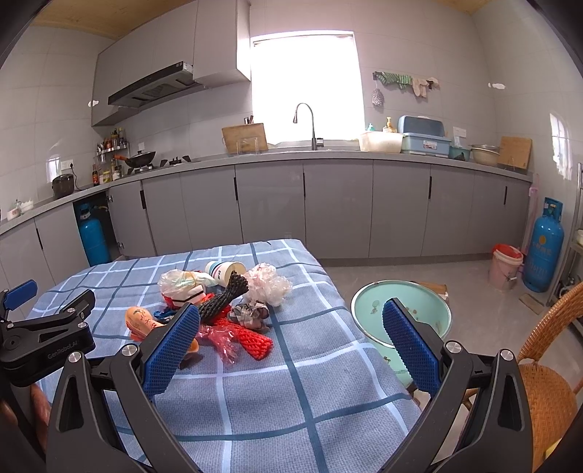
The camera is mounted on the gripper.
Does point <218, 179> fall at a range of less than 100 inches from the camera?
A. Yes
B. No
A.
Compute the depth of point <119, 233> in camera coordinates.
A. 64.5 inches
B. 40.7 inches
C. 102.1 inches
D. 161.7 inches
A.
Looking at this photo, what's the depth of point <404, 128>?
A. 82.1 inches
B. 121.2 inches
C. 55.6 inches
C.
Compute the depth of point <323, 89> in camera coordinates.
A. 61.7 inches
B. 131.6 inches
A.
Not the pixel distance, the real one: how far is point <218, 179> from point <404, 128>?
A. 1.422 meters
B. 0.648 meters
A.
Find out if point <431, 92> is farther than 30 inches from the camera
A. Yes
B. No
A.
